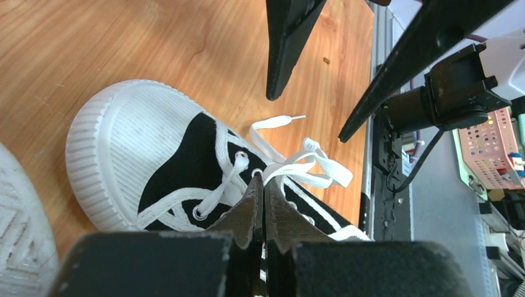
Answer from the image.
The left/right gap between the gripper fingers and the shoe located at column 28, row 249 measures 8.8 centimetres to the left.
